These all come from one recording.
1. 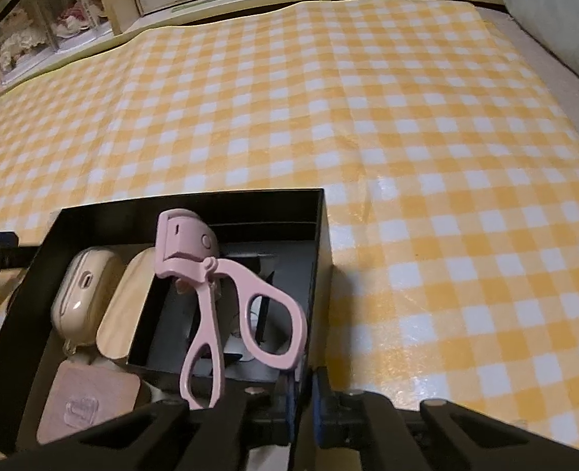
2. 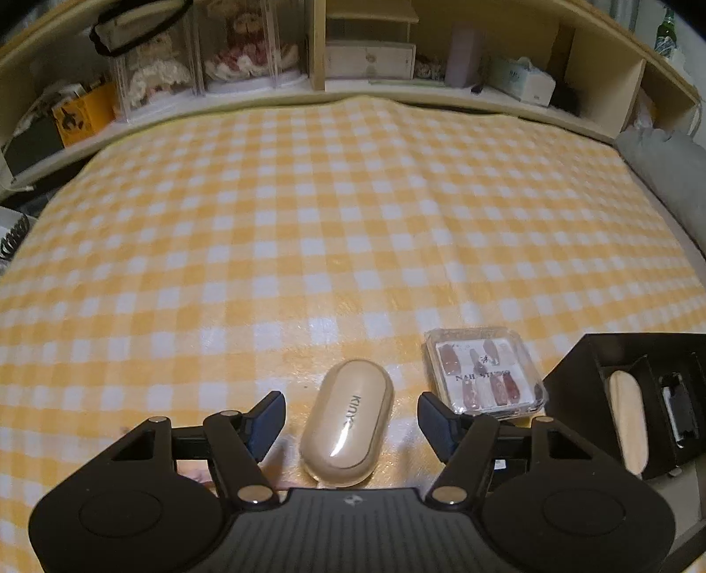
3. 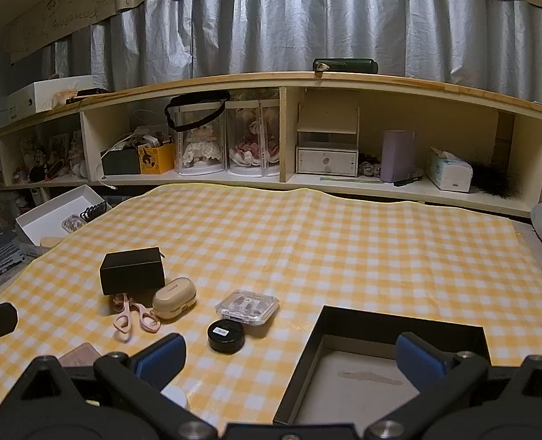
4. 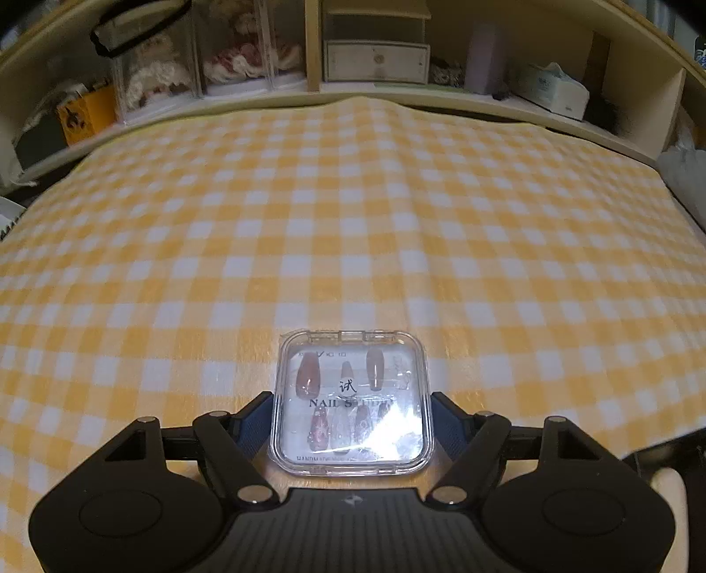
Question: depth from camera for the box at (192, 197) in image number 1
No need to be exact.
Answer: ~202 millimetres

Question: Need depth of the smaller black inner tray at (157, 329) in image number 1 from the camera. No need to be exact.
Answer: ~195 millimetres

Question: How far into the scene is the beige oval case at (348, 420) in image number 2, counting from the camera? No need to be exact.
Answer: ~164 millimetres

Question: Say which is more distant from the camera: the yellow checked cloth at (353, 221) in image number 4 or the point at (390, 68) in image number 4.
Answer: the point at (390, 68) in image number 4

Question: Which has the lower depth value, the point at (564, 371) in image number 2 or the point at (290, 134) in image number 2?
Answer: the point at (564, 371) in image number 2

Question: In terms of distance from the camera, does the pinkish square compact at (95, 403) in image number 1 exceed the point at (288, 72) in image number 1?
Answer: no

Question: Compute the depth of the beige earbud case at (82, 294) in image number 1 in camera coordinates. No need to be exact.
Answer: ~224 millimetres

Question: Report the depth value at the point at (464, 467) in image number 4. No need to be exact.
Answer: ~71 millimetres

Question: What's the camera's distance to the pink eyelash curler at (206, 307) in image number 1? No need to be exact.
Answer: ~161 millimetres

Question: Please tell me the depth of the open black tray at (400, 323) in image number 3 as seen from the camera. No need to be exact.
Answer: ~345 millimetres

